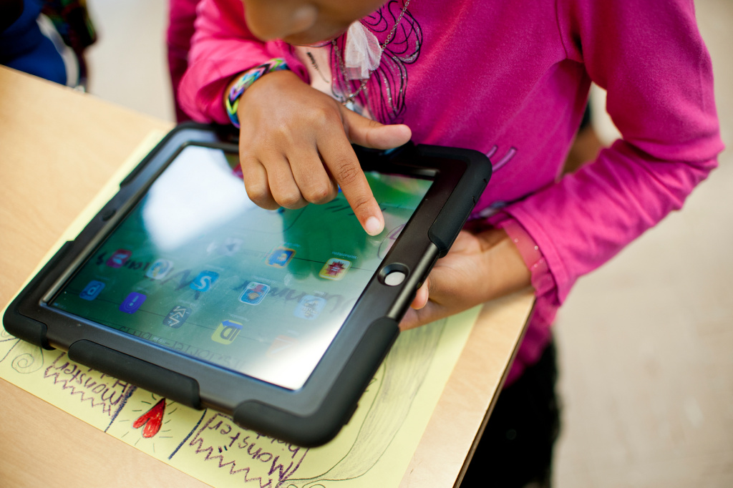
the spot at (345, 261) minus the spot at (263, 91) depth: -0.071 meters
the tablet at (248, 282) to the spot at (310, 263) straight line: 0.040 meters
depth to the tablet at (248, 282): 0.349 meters
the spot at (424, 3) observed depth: 0.362 meters
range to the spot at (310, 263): 0.346 meters
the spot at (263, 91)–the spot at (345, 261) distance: 0.153 meters
